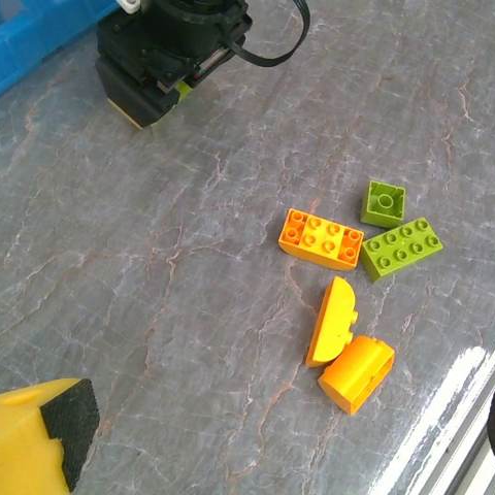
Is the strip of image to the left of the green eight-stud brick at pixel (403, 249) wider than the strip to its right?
Yes.
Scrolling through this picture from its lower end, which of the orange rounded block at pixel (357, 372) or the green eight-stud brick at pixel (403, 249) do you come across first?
The orange rounded block.
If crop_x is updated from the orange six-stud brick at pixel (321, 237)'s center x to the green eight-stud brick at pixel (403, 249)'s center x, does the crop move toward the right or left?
Right.
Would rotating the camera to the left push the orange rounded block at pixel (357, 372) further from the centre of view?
Yes.
